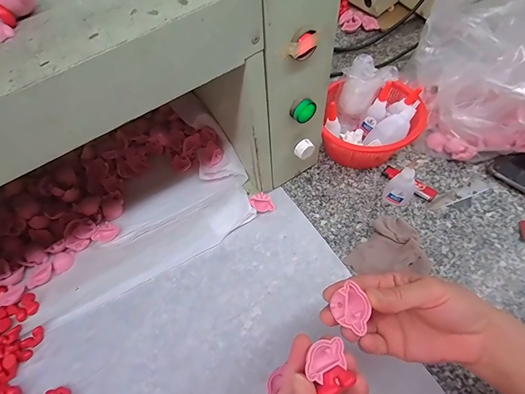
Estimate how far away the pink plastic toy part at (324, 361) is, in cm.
22.5
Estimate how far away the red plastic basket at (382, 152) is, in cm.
47.5
